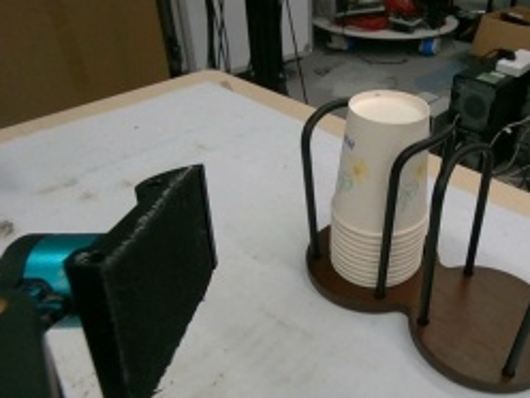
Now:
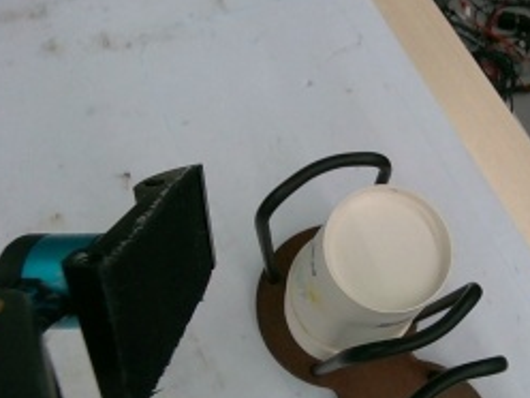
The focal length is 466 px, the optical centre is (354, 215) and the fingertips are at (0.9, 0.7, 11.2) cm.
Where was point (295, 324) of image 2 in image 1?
[347, 270]
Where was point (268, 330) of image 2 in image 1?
[329, 290]
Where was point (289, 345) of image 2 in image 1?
[350, 289]
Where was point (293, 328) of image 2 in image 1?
[347, 274]
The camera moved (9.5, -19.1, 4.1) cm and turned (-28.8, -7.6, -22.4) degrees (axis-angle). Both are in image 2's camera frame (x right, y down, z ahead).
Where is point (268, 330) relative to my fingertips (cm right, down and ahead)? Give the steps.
Same point in image 1: (329, 290)
Lens distortion: small
Corrected for the turn = (329, 290) rotated by (28.8, 7.6, 22.4) degrees = (411, 51)
Disparity in y = 51 - 330 = -279 px
Pixels from centre = 51 - 215 = -164 px
Depth = (focal length * move down - pixels from centre * move ahead) / disparity = (466 * (-19.1) - (-164) * 4.1) / (-279) = (-8900.6 - (-672.4)) / (-279) = -8228.2 / (-279) = 29.5 cm
Right of the camera = (x - centre x) * depth / focal length = (268 - 354) * 29.5 / 466 = -5.4 cm
Down from the camera = (y - centre y) * depth / focal length = (330 - 215) * 29.5 / 466 = 7.3 cm
From the fingertips = (right, down, depth) - fingertips = (-5.4, 7.3, 29.5) - (0.9, 0.7, 11.2) = (-6.3, 6.6, 18.3) cm
Between the fingers? no
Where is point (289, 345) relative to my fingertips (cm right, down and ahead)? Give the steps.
Same point in image 1: (350, 289)
Lens distortion: small
Corrected for the turn = (350, 289) rotated by (28.8, 7.6, 22.4) degrees = (432, 58)
Disparity in y = 58 - 345 = -287 px
Pixels from centre = 58 - 215 = -157 px
Depth = (focal length * move down - pixels from centre * move ahead) / disparity = (466 * (-19.1) - (-157) * 4.1) / (-287) = (-8900.6 - (-643.7)) / (-287) = -8256.9 / (-287) = 28.8 cm
Right of the camera = (x - centre x) * depth / focal length = (289 - 354) * 28.8 / 466 = -4.0 cm
Down from the camera = (y - centre y) * depth / focal length = (345 - 215) * 28.8 / 466 = 8.0 cm
From the fingertips = (right, down, depth) - fingertips = (-4.0, 8.0, 28.8) - (0.9, 0.7, 11.2) = (-4.9, 7.3, 17.6) cm
Between the fingers? no
